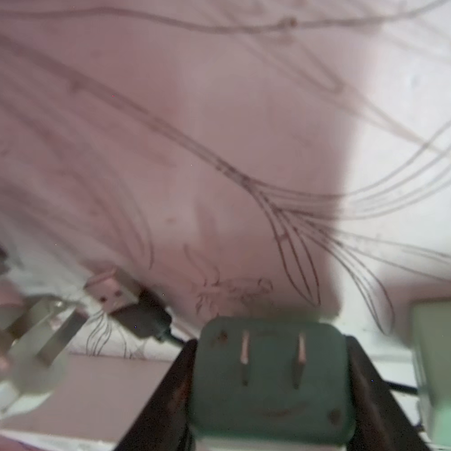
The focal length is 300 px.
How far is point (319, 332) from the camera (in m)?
0.083
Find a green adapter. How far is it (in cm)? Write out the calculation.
Position in the image: (269, 388)
Edge pixels: (191, 386), (349, 388)
Size in the image = sqrt((349 - 191)**2 + (388 - 386)**2) = 158 px
Real size ~ 4.0 cm
Distance = focal length * real size / size in the image = 300 * 4.0 / 158 = 7.6 cm
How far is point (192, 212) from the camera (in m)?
0.074
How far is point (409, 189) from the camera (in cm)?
6.2
